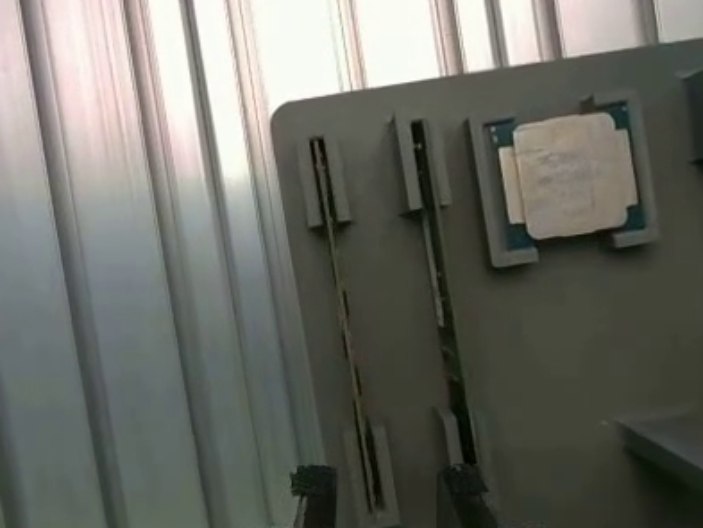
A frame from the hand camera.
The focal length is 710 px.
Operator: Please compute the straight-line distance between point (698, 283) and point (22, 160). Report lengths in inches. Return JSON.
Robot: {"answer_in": 10.6}
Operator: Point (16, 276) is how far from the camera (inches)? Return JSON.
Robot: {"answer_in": 10.8}
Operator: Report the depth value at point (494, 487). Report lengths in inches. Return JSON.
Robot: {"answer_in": 10.3}
